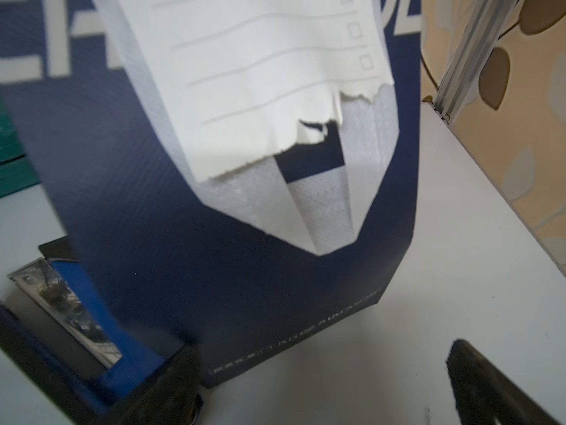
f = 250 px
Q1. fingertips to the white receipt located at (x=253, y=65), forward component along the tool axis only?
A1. 0.6 inches.

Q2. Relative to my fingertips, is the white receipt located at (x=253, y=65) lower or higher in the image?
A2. Higher.

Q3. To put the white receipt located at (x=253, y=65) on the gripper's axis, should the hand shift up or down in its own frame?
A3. Up.

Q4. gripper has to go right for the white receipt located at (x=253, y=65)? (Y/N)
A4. N.

